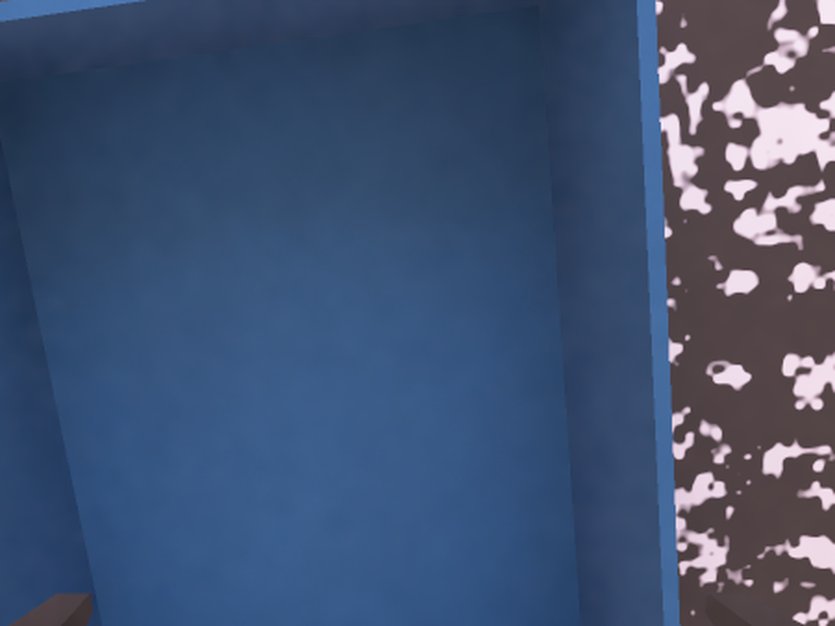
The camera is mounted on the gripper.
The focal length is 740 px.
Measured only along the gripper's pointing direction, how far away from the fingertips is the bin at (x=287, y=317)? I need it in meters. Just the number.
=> 0.086
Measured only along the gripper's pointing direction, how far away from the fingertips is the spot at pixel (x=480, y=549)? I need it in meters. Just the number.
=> 0.089
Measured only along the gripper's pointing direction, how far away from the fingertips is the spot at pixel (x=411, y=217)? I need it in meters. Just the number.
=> 0.085
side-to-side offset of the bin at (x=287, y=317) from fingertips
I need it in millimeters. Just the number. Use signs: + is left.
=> 24
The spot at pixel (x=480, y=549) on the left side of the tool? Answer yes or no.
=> No.
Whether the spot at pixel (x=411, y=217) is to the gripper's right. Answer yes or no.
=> Yes.
